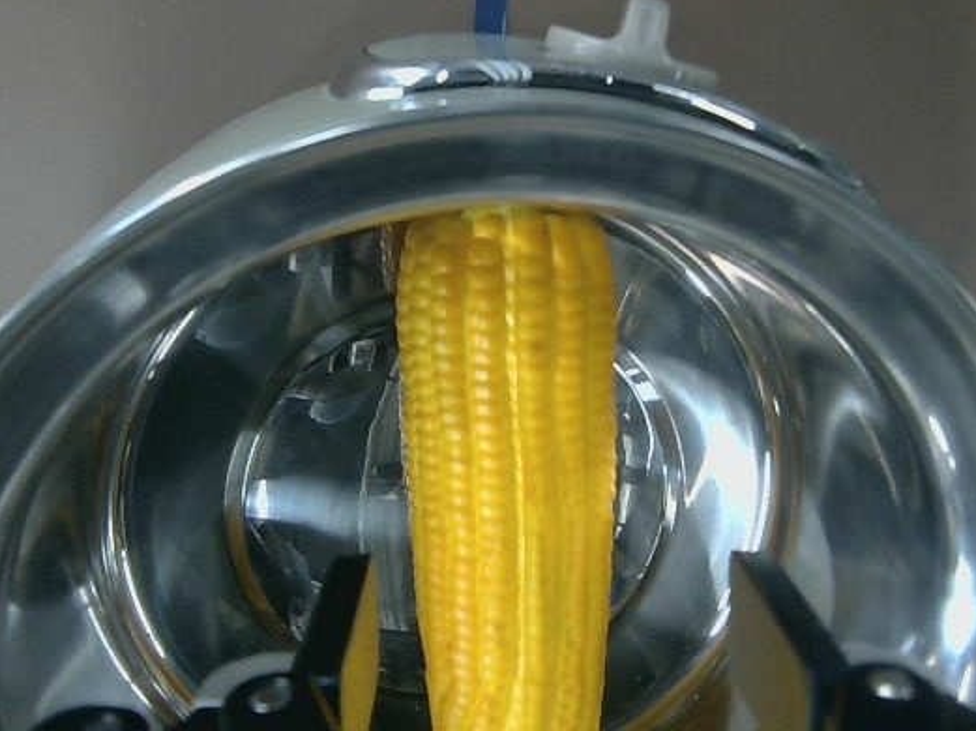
Prompt: Does the TCP fall short of the corn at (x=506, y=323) after 71 mm along its heading? (Y/N)
Response: N.

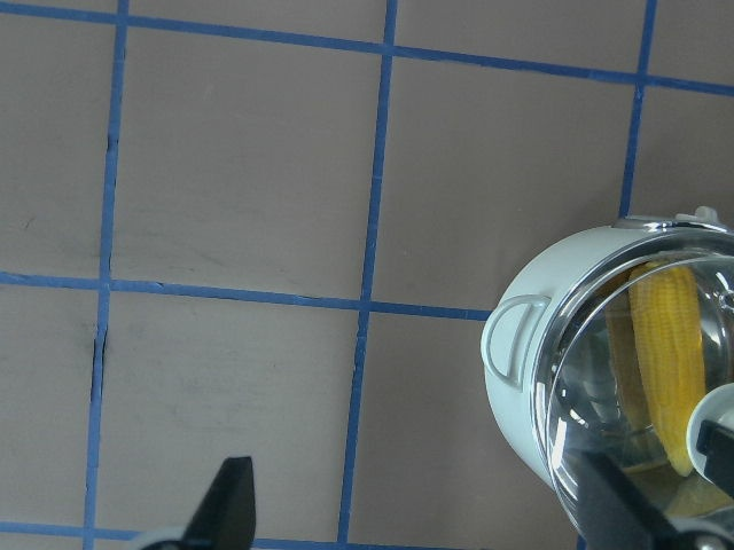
Prompt: Does the TCP fall short of the lid after 500 mm along its heading? (Y/N)
Response: N.

